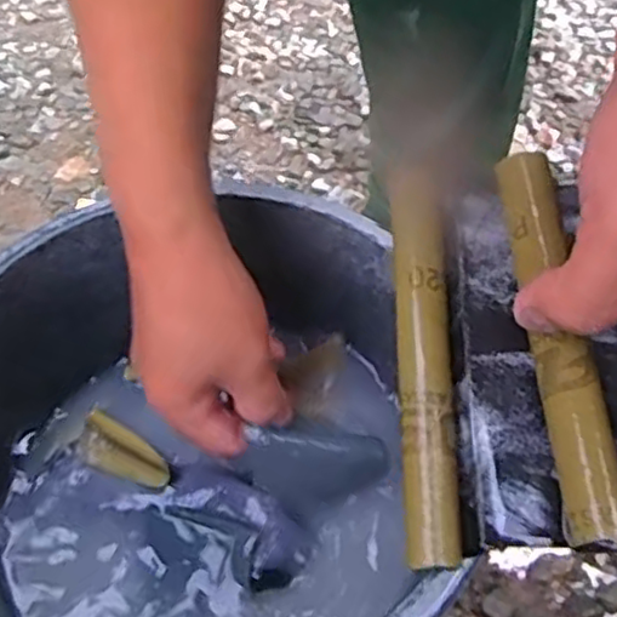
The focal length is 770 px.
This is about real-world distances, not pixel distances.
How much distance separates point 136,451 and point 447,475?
23.1 cm

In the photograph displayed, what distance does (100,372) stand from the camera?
0.488 metres

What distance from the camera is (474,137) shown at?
532 mm

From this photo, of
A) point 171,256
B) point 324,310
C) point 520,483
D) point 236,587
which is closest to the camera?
point 520,483

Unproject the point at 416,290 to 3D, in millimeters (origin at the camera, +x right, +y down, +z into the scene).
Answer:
(39, -7, 281)

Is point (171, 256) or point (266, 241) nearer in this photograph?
point (171, 256)

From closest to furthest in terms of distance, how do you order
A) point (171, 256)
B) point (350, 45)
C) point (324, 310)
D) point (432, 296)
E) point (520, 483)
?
1. point (520, 483)
2. point (432, 296)
3. point (171, 256)
4. point (324, 310)
5. point (350, 45)

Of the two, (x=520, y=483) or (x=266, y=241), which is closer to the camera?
(x=520, y=483)

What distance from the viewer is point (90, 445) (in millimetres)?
455

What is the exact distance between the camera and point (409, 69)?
0.504 meters

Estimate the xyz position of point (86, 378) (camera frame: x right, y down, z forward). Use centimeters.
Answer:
(-13.8, 4.3, 48.5)

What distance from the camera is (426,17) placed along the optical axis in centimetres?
47.8

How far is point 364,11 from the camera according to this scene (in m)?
0.491

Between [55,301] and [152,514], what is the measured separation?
0.414ft

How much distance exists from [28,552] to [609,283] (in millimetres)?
323

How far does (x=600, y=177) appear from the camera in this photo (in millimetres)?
209

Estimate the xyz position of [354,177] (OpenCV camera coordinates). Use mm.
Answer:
(48, -136, 791)

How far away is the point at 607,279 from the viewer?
214 millimetres

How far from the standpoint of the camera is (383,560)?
420 mm

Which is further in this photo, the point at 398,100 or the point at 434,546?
the point at 398,100

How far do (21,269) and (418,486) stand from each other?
9.62 inches

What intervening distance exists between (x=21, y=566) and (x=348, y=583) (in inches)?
6.56

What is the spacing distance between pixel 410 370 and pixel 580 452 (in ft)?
0.207
